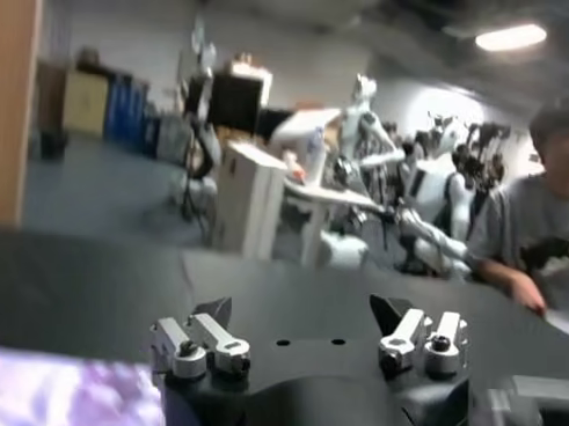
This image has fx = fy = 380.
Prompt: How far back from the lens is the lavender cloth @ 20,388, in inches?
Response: Somewhere near 11.2 inches.

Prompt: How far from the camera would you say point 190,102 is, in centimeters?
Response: The camera is 302.5 centimeters from point 190,102.

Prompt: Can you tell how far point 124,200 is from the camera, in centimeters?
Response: Roughly 362.5 centimeters from the viewpoint.

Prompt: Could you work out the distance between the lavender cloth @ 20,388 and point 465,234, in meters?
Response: Close to 1.989 meters.

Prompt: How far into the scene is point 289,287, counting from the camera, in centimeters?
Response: The camera is 58.2 centimeters from point 289,287.

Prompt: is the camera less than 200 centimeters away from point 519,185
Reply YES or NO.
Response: YES.

